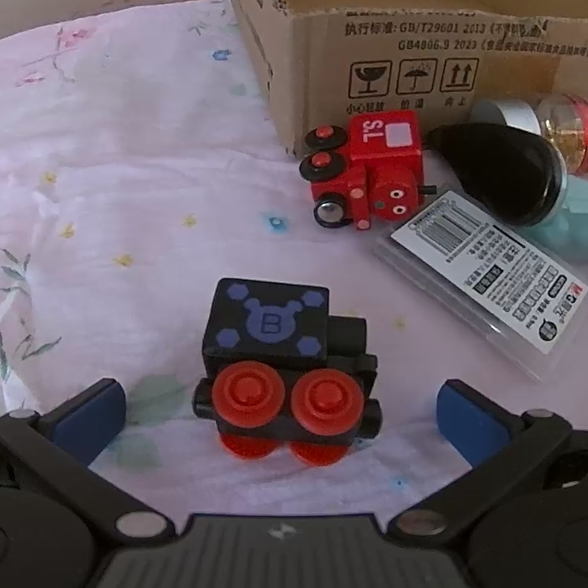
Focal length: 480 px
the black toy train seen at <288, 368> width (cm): 5
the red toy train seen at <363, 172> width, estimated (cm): 5
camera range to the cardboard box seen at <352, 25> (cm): 18
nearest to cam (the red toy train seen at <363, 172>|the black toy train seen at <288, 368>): black toy train
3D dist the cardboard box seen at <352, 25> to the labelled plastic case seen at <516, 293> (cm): 13
